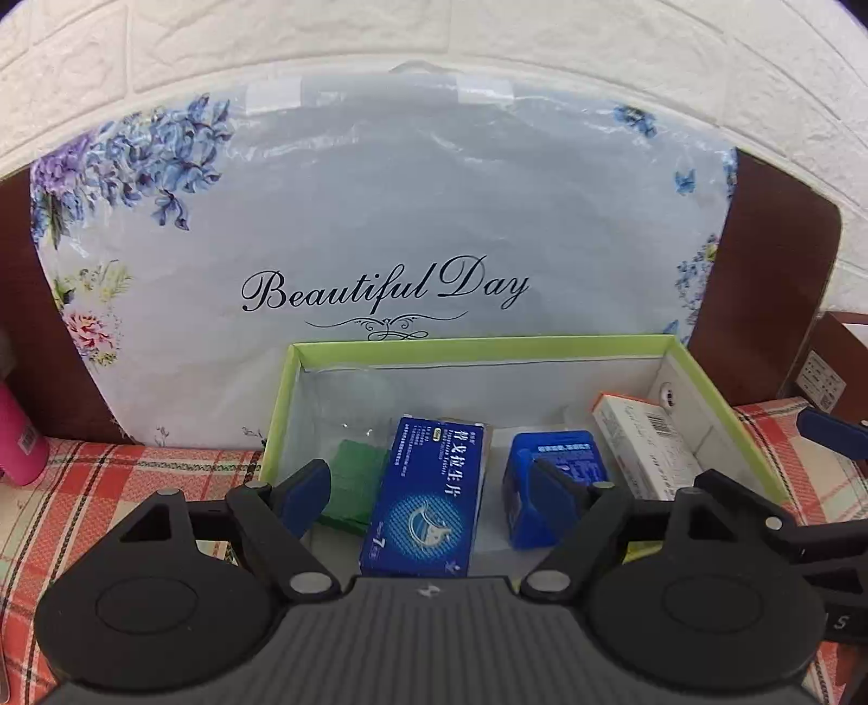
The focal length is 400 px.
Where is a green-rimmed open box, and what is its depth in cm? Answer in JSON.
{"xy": [478, 347], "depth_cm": 25.4}
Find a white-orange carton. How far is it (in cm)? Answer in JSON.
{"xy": [646, 450], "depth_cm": 22.5}
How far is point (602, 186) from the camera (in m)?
0.201
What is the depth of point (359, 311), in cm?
23.6
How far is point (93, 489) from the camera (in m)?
0.237
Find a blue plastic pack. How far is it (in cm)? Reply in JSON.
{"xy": [523, 520], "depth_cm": 21.1}
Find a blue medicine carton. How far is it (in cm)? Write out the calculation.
Position in the image: (429, 499)
Edge pixels: (379, 491), (478, 509)
Size in pixels = √((478 - 379)² + (509 - 491)²) = 101 px
Actual size ≈ 5.6 cm
Depth = focal length × actual size / size in pixels = 400 × 5.6 / 101 = 22.2 cm
